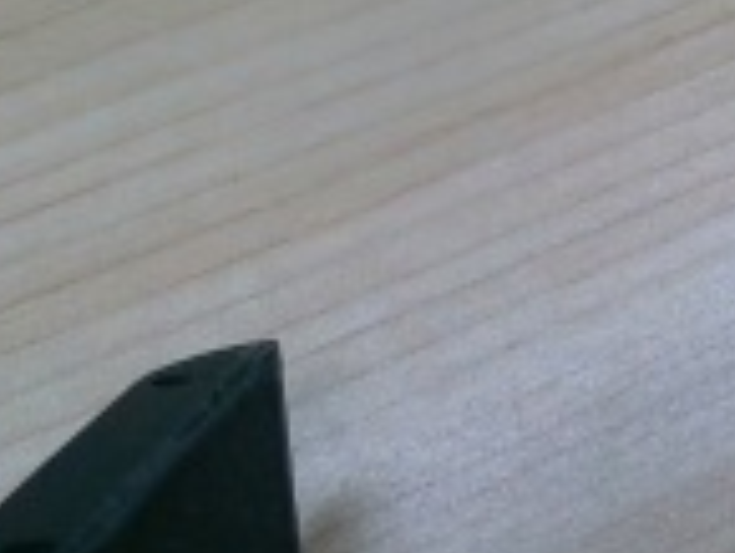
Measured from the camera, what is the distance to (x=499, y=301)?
4.54 inches

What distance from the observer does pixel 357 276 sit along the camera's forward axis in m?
0.120

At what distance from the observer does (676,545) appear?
98 millimetres

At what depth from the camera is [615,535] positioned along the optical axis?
0.099 meters

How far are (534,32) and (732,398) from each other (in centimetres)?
5.4

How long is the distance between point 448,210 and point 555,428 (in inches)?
1.14

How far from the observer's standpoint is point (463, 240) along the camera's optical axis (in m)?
0.120

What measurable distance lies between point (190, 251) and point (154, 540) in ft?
0.187

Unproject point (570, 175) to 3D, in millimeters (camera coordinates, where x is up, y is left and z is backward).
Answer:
(11, -23, -123)

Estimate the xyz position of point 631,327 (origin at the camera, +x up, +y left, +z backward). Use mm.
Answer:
(-5, -27, -111)

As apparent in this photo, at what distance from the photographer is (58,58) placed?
145mm

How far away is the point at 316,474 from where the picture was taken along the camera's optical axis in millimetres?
108

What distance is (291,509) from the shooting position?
0.100m

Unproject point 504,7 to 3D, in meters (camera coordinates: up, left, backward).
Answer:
(0.033, -0.017, -0.138)

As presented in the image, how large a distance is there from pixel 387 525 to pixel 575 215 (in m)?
0.040

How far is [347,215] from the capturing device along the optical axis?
125 mm

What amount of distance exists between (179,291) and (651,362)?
0.165 ft

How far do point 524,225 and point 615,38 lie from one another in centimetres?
3.0
